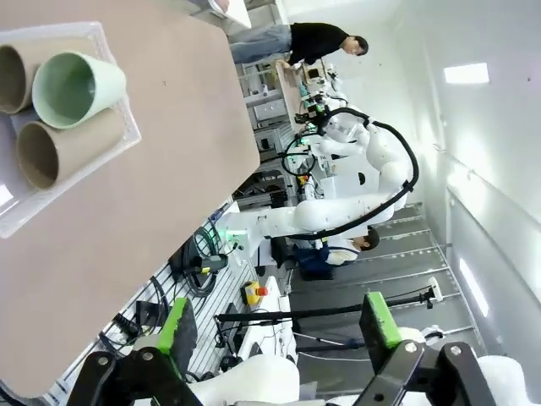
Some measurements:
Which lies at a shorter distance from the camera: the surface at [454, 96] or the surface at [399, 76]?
the surface at [454, 96]

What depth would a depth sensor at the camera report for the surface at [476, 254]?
2.93 m

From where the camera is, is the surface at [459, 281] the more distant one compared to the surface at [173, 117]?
yep

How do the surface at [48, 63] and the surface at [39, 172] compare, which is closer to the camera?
the surface at [48, 63]

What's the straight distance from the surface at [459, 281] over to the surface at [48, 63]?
4.18 m

